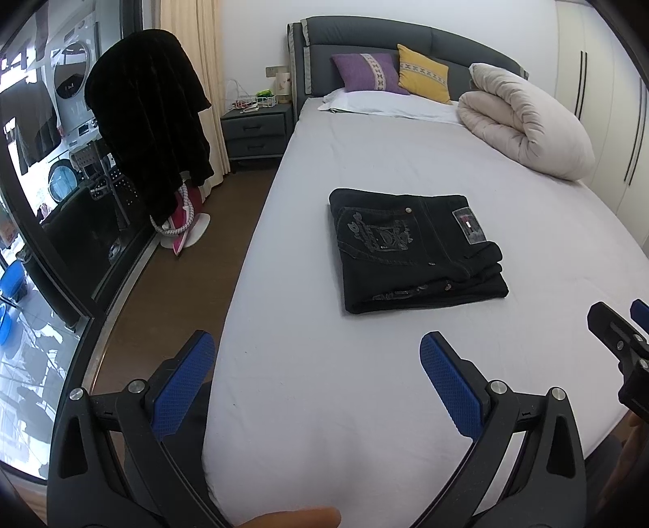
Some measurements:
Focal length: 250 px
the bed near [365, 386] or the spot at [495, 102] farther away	the spot at [495, 102]
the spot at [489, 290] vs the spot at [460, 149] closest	the spot at [489, 290]
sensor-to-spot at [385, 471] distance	16.5 cm
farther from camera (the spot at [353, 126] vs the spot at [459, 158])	the spot at [353, 126]
